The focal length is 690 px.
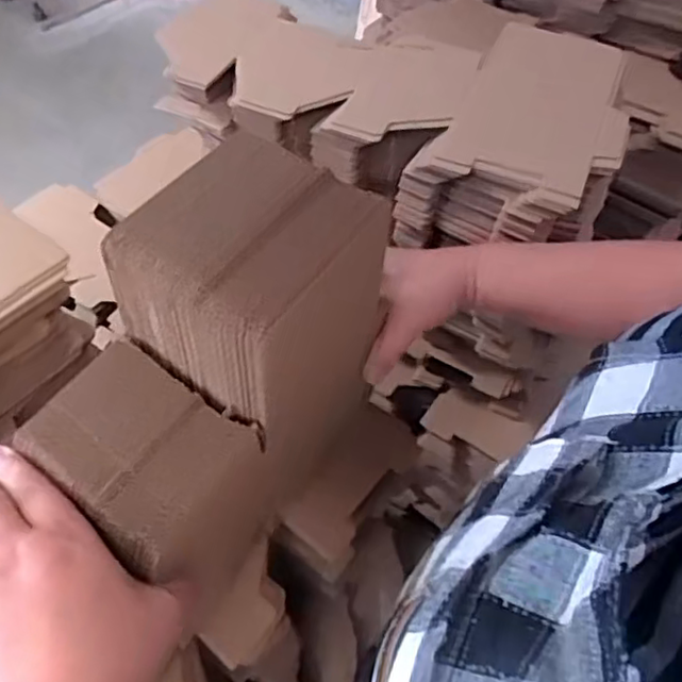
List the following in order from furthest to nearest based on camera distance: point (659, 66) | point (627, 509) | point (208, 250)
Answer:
1. point (659, 66)
2. point (208, 250)
3. point (627, 509)

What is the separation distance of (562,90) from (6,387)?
0.54 meters

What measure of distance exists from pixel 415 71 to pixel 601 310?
10.82 inches

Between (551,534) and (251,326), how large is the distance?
0.15 metres

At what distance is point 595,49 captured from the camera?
0.59m

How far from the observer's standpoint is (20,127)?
6.352 feet

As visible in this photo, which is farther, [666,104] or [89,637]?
[666,104]

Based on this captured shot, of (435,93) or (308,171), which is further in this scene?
(435,93)

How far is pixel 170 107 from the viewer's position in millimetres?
616

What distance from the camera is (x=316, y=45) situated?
1.996 feet

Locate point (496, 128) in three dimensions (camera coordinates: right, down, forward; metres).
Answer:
(0.121, -0.169, 0.520)

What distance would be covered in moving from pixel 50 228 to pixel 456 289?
86.9cm

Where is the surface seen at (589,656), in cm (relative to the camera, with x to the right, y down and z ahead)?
(6.9, 8.6, 20.5)

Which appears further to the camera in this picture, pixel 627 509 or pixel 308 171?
pixel 308 171

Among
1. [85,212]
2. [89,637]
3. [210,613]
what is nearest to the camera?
[89,637]

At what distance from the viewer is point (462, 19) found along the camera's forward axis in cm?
77.0

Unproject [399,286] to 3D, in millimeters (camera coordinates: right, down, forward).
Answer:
(41, -41, 479)

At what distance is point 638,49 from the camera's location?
770 millimetres

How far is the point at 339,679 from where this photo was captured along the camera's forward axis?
767 millimetres

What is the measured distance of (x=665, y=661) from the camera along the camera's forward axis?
8.25 inches

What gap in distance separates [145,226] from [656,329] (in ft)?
0.82

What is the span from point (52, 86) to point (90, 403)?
6.125 ft

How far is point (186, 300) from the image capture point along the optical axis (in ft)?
1.06
